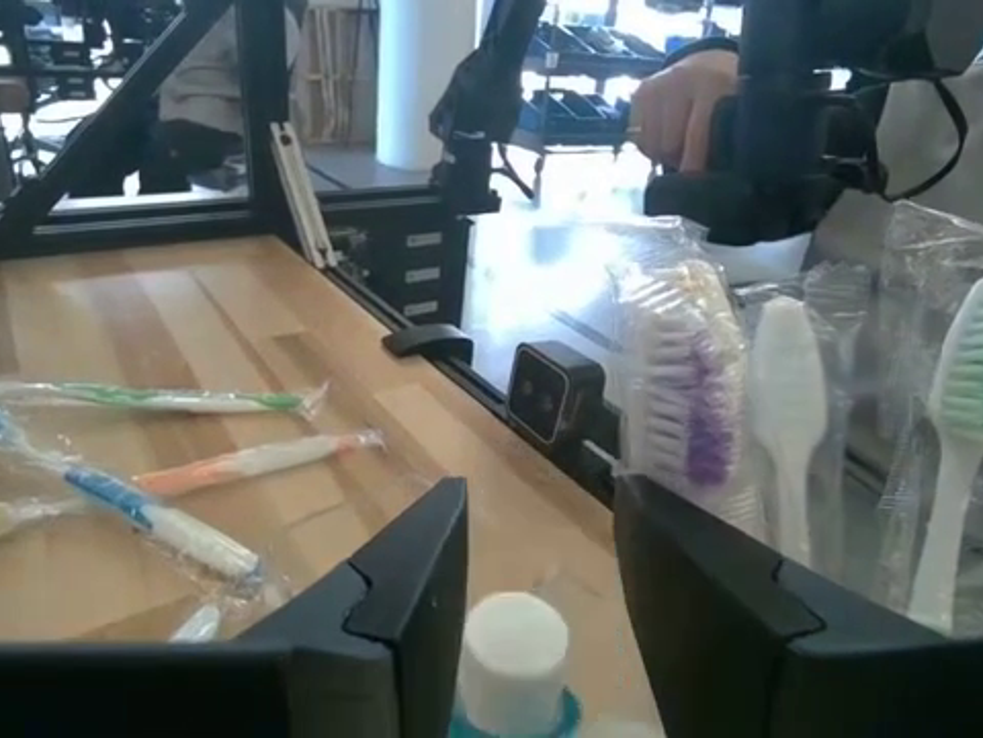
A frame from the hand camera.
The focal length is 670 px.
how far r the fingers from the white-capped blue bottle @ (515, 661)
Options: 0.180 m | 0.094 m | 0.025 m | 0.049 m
0.049 m
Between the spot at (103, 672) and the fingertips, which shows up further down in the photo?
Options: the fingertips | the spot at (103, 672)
the spot at (103, 672)
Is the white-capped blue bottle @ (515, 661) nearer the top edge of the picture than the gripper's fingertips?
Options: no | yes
no
